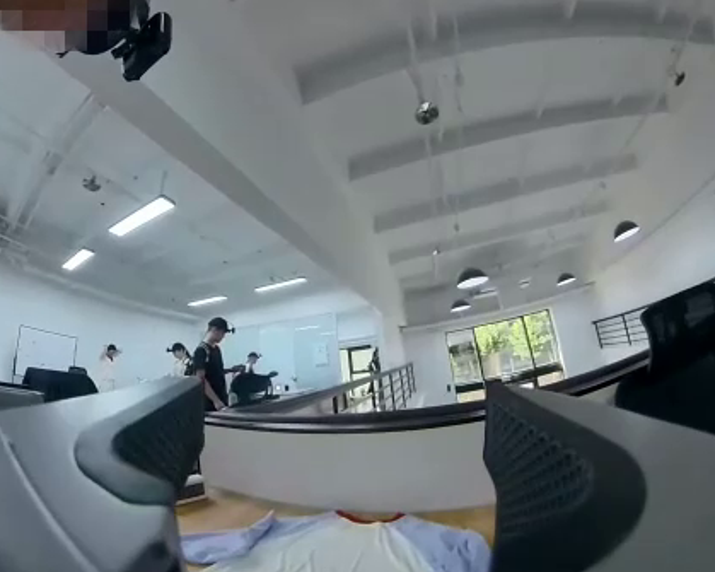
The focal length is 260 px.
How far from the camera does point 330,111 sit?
247.5 centimetres

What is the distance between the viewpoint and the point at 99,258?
12.718 feet

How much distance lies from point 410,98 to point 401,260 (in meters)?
3.569

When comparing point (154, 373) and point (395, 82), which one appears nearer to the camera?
point (395, 82)

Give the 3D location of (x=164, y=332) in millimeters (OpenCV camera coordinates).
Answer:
(-4604, 1211, 5286)

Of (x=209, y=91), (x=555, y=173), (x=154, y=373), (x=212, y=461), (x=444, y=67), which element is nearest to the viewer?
(x=212, y=461)

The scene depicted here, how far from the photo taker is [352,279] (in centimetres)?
318.1

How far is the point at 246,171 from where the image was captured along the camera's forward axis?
1.250 meters

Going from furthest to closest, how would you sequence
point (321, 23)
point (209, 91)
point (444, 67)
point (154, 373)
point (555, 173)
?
point (154, 373) → point (555, 173) → point (444, 67) → point (321, 23) → point (209, 91)

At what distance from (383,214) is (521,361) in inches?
187.62

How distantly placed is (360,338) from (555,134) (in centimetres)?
512.9

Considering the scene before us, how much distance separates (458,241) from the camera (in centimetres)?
532.0

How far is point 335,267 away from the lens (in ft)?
8.756

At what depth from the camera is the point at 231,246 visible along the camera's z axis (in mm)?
4891

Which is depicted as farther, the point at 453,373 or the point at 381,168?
the point at 453,373

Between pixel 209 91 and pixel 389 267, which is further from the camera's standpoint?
pixel 389 267

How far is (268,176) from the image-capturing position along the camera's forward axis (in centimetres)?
147.7

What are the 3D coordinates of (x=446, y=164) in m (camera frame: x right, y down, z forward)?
(1.341, -1.769, 3.501)

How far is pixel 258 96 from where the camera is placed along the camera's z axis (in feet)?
4.744

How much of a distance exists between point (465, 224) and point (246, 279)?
522.2cm

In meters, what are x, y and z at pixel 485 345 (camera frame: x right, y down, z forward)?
(3.041, 1.451, 5.861)

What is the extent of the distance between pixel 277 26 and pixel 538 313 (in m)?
7.334

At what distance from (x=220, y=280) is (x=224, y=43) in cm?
606.5
